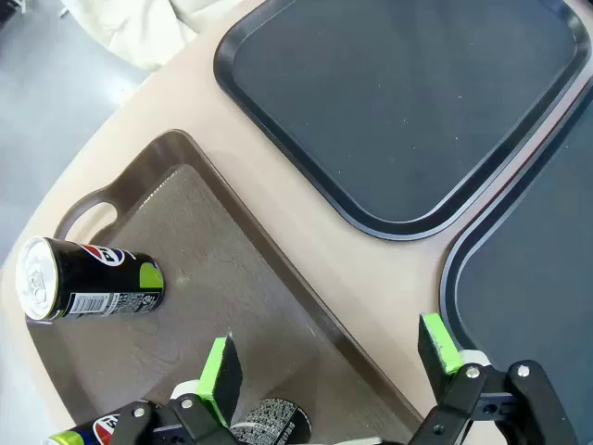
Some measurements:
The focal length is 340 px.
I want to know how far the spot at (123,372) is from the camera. 26.6 centimetres
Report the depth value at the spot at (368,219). 24.3 centimetres
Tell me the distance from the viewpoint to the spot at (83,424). 18.1 centimetres
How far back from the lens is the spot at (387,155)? 24.7 centimetres
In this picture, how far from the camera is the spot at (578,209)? 20.7 centimetres
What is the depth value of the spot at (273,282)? 24.8 centimetres
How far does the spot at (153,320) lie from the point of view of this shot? 26.5 centimetres
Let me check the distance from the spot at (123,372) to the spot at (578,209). 42.6 centimetres
